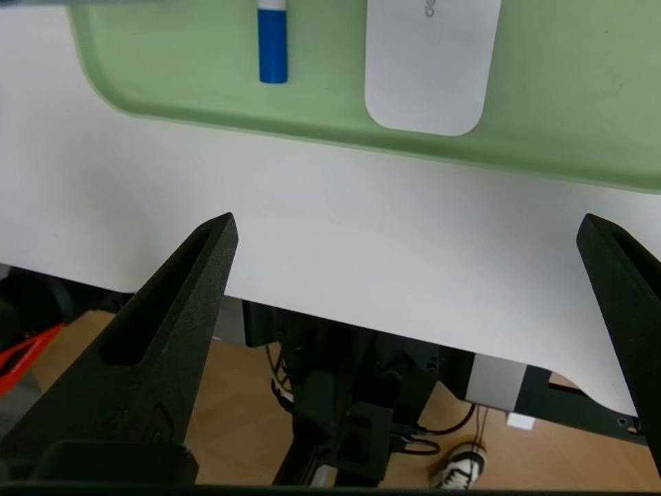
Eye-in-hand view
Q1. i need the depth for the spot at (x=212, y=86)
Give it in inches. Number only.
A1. 11.3

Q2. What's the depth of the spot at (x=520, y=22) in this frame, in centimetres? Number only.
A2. 21.3

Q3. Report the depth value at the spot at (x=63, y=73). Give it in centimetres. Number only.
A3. 32.5

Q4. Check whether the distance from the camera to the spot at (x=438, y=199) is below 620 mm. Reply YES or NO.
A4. YES

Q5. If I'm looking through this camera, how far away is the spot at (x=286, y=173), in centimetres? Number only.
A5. 30.1

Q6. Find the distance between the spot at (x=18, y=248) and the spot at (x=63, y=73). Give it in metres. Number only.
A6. 0.197

